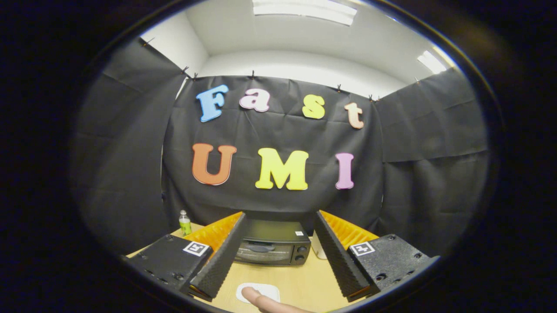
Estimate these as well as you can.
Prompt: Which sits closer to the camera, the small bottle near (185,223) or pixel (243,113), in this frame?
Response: The small bottle near (185,223).

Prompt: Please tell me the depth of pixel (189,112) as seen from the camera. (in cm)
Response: Roughly 86.2 centimetres.

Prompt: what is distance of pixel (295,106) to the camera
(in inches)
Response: Roughly 38.6 inches.

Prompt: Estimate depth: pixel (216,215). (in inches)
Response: Roughly 29.9 inches.

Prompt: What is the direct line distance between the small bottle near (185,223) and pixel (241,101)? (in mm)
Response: Roughly 963 millimetres.

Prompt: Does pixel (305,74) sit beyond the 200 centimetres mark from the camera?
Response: No.

